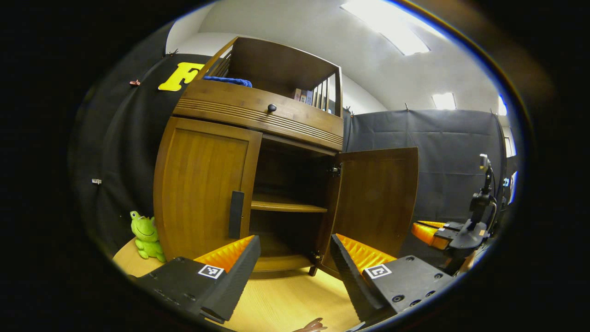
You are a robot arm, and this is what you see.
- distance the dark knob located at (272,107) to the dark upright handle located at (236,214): 353 millimetres
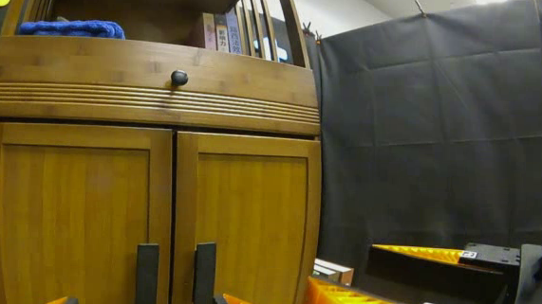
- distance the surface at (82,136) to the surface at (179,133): 146 millimetres
